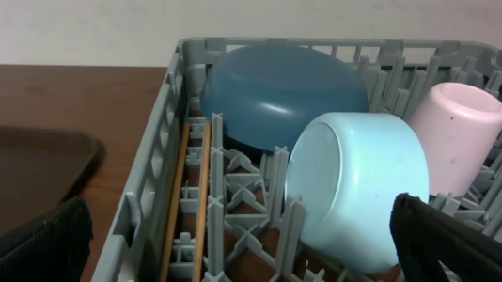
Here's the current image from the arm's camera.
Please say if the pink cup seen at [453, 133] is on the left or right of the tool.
I'd say right.
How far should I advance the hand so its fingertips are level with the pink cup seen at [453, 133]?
That'd be 14.5 cm.
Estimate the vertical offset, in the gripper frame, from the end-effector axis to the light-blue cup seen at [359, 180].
The up/down move of the end effector in its own frame that lines it up with the light-blue cup seen at [359, 180] is 4.2 cm down.
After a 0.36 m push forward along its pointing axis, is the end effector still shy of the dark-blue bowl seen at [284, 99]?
No.
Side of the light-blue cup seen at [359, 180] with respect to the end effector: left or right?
Confirmed: right.
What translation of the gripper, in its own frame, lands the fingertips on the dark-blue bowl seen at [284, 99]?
Move 4.7 cm to the right, 4.1 cm down and 20.3 cm forward.
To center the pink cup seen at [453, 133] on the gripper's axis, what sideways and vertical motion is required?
To center the pink cup seen at [453, 133] on the tool axis, the gripper moves 17.7 cm to the right and 4.7 cm down.
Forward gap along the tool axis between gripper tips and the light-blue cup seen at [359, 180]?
Estimated 7.7 cm.
